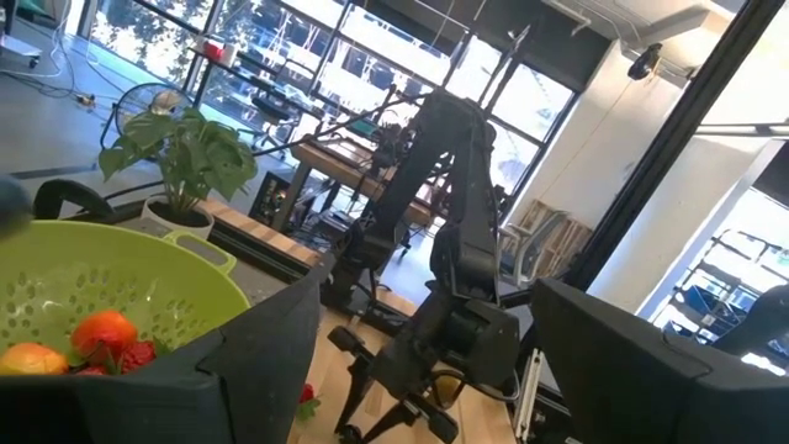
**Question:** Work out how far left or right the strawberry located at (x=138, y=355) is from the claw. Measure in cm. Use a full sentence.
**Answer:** The off-center distance of the strawberry located at (x=138, y=355) from the gripper centerline is 17.2cm to the left.

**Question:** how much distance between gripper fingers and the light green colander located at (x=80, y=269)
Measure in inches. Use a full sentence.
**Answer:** The Euclidean distance from the gripper fingertips to the light green colander located at (x=80, y=269) is 9.8in.

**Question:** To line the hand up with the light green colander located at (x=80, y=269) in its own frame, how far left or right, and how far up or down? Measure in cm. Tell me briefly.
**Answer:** You'd move 20.8cm to the left and 5.4cm down.

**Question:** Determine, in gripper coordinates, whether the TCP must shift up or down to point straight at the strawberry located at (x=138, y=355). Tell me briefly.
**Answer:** It's down.

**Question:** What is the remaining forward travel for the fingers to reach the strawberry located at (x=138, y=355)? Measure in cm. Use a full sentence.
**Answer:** The remaining forward travel before the fingers are even with the strawberry located at (x=138, y=355) is 10.7cm.

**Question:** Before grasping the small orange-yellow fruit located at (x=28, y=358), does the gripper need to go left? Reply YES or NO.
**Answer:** YES

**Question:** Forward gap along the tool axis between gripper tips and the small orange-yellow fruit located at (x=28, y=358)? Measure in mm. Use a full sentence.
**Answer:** Projected onto the approach axis, the distance from the fingertips to the small orange-yellow fruit located at (x=28, y=358) comes to 81mm.

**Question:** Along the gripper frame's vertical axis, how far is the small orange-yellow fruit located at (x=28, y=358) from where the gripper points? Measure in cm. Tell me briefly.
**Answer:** Go 8.6cm down.

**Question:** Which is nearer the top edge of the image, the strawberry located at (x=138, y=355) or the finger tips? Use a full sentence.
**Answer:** The finger tips are nearer the top of the image than the strawberry located at (x=138, y=355).

